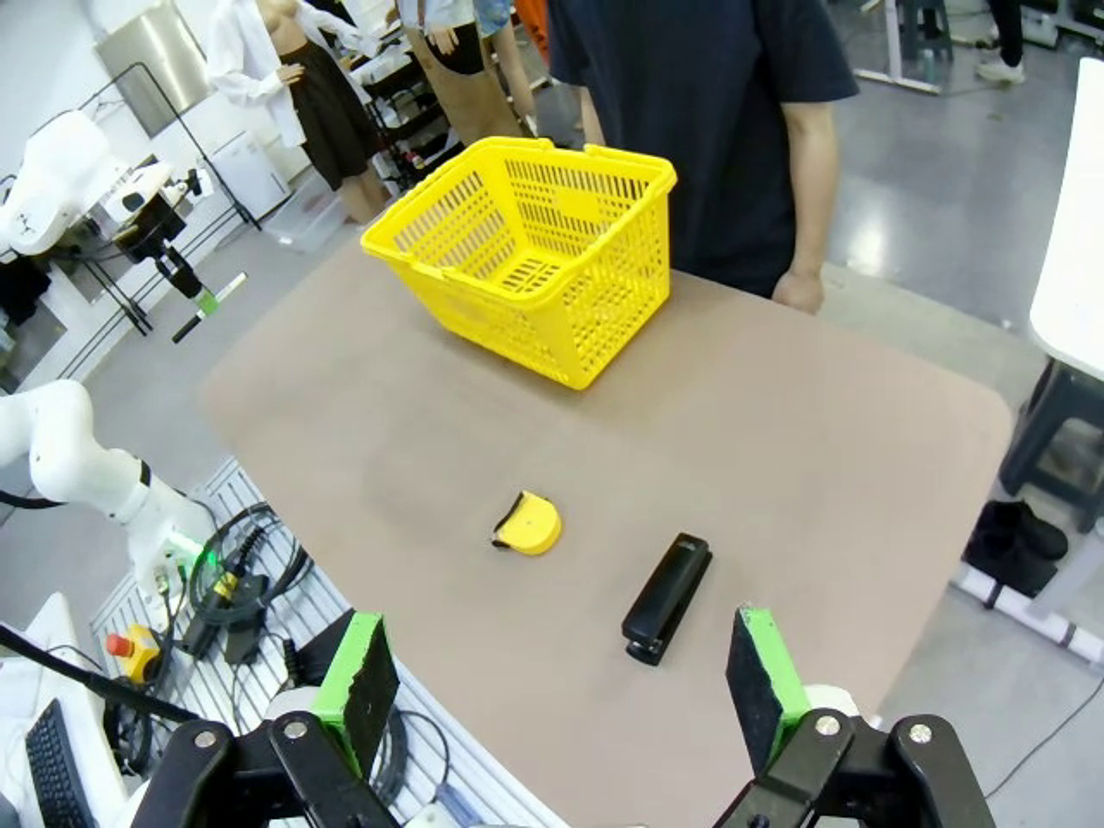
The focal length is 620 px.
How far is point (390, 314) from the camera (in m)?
0.980
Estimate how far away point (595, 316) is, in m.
0.667
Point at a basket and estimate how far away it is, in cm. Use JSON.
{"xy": [526, 259], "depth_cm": 93.3}
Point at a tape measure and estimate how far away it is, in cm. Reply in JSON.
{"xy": [530, 523], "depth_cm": 62.3}
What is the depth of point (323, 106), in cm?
216.5
